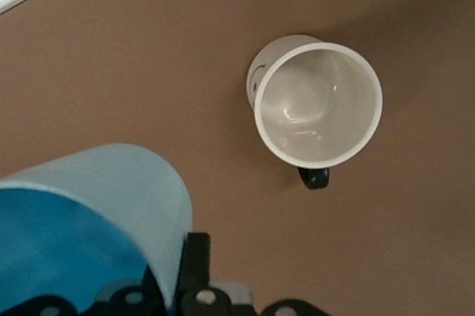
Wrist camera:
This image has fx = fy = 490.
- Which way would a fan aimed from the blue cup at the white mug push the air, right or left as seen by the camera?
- right
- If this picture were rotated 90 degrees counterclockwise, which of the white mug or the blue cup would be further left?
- the white mug
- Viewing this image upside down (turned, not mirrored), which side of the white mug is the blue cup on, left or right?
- right
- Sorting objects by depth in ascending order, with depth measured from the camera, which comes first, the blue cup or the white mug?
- the blue cup
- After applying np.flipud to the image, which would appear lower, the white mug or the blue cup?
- the white mug
